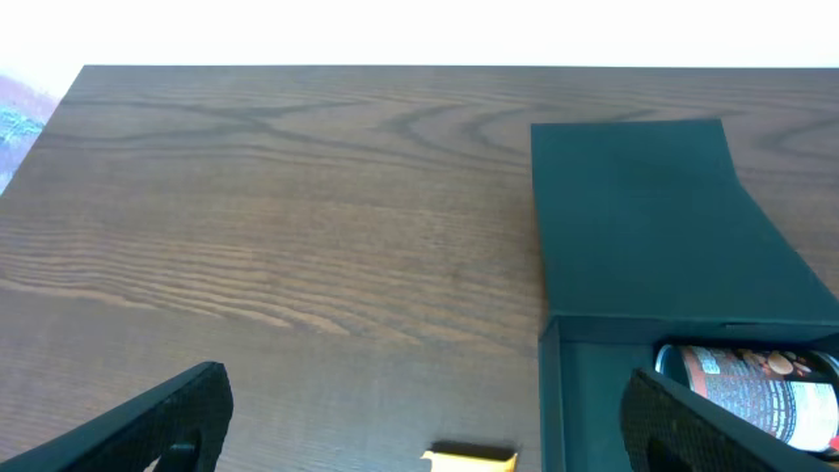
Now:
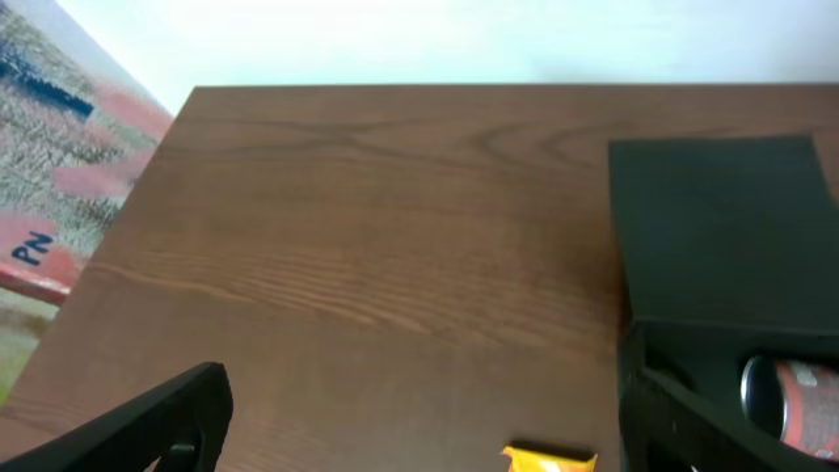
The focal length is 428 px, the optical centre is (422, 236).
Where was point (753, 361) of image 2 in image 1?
[664, 349]
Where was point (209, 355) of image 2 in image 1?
[102, 372]
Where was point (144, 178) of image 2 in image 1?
[23, 171]
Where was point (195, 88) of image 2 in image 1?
[85, 67]
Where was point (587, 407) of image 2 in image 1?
[509, 402]
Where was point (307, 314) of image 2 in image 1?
[214, 319]
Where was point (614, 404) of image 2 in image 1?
[535, 398]
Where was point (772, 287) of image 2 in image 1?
[682, 274]
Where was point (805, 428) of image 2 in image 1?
hidden
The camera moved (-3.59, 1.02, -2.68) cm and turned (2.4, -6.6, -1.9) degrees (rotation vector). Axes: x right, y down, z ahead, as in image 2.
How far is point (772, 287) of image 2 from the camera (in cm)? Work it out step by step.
Match in image 1: (682, 274)
Lens distortion: small
With the camera's turn undone = (682, 274) rotated by (-2.4, 6.6, 1.9) degrees = (755, 306)
Parallax in y = 306 - 287 = 19 px
Pixels from centre = 306 - 236 = 70 px
Depth = (focal length · move down - pixels from centre · move ahead) / parallax = (428 · 1.02 - 70 · (-2.68)) / 19 = (436.56 - (-187.6)) / 19 = 624.16 / 19 = 32.9 cm
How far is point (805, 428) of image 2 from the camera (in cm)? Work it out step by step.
Match in image 1: hidden, so can't triangulate
Estimated depth ≈ 28.5 cm
